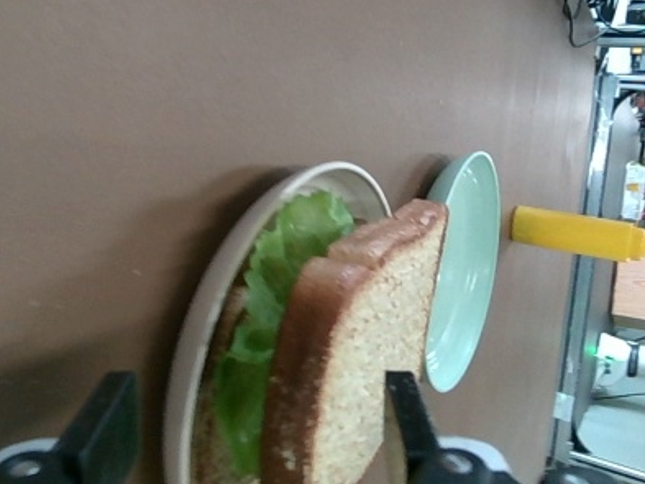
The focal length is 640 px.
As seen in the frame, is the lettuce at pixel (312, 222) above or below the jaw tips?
In the frame, the lettuce at pixel (312, 222) is above the jaw tips.
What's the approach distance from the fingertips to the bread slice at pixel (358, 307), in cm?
I'd say 5.9 cm.
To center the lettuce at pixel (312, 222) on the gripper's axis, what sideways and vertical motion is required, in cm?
The in-plane displacement from the gripper axis to the lettuce at pixel (312, 222) amounts to 1.5 cm to the right and 2.7 cm up.
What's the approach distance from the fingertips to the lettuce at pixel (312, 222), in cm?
I'd say 10.2 cm.
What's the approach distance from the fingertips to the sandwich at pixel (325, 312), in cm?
I'd say 4.8 cm.
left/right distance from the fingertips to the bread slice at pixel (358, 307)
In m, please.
0.030 m to the right to line up with the bread slice at pixel (358, 307).
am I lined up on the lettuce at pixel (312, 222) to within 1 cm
No
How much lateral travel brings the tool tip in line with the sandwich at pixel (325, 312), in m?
0.018 m to the right, roughly.
